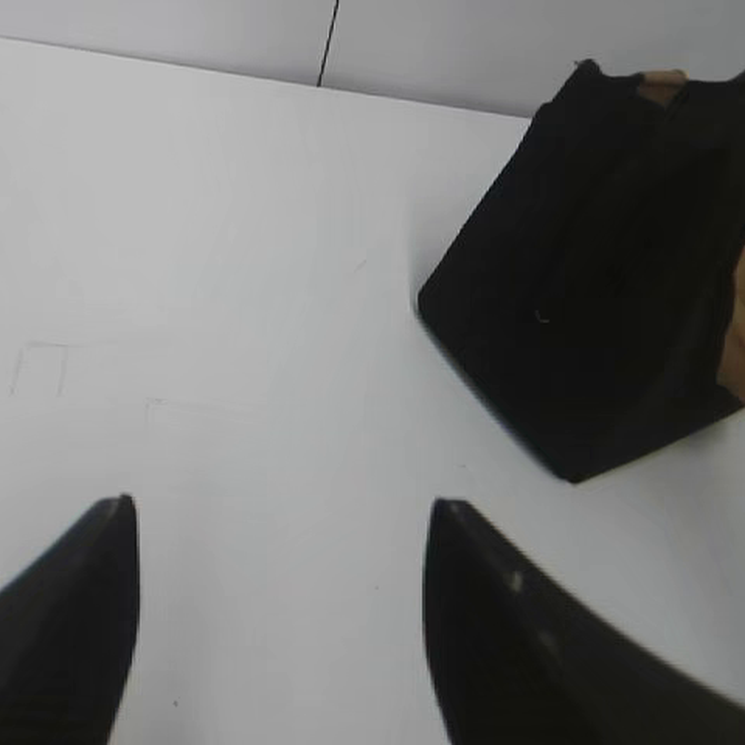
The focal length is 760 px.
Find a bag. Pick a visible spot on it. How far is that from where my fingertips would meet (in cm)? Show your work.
Where the fingertips would meet: pixel (285, 556), depth ≈ 12.0 cm
Bag: pixel (582, 298), depth ≈ 39.8 cm
Ahead = object depth - fingertip depth = 39.8 - 12.0 = 27.8 cm
Right of the fingertips ≈ 16.0 cm
Down from the fingertips ≈ -5.9 cm
Straight-line distance = √(ahead² + right² + down²) = √(27.8² + 16.0² + (-5.9)²) = 32.6 cm
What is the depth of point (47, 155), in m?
0.580
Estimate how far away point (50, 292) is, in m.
0.482
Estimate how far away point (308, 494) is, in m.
0.410
